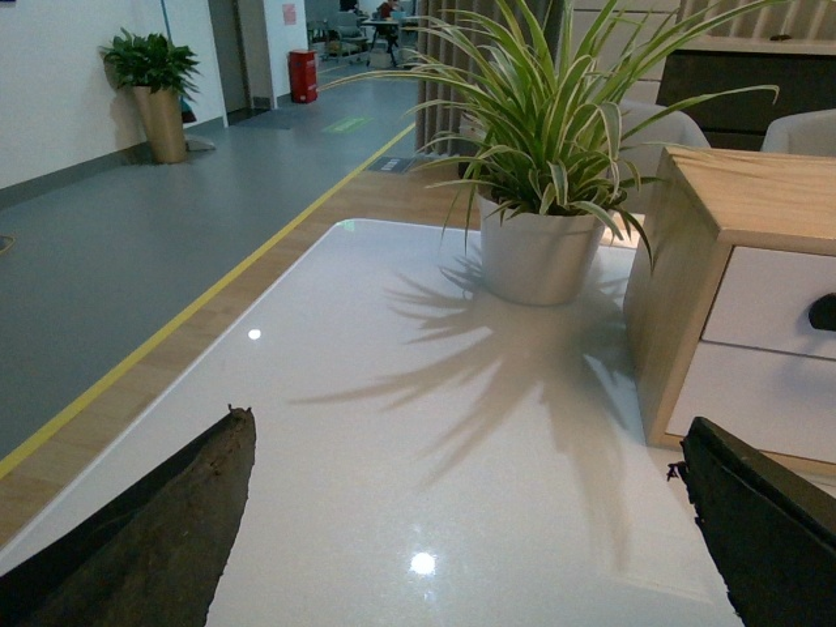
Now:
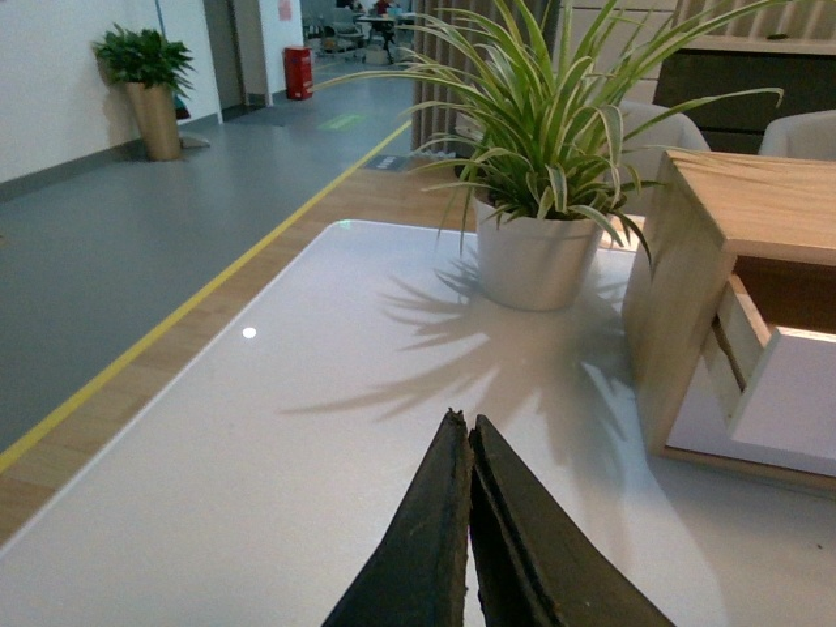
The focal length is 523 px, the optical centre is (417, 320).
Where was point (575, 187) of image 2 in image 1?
[577, 184]
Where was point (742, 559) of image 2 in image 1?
hidden
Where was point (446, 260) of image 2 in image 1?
[450, 257]
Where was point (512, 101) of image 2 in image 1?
[515, 99]
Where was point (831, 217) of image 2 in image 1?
[824, 209]
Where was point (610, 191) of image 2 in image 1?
[611, 187]
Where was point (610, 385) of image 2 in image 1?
[612, 377]
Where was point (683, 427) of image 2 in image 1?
[681, 415]
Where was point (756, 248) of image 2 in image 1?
[751, 238]
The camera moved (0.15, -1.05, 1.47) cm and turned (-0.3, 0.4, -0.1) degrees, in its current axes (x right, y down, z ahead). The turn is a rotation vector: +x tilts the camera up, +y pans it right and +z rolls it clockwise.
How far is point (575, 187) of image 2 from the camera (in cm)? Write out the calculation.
In image 1: (577, 184)
Lens distortion: small
Corrected for the turn = (577, 184) rotated by (0.3, -0.4, 0.1) degrees = (573, 182)
Parallax in y = 182 - 187 = -5 px, too small to triangulate
Estimated depth ≈ 58.9 cm
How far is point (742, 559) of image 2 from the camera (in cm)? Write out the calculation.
In image 1: hidden, so can't triangulate
Estimated depth ≈ 38.3 cm
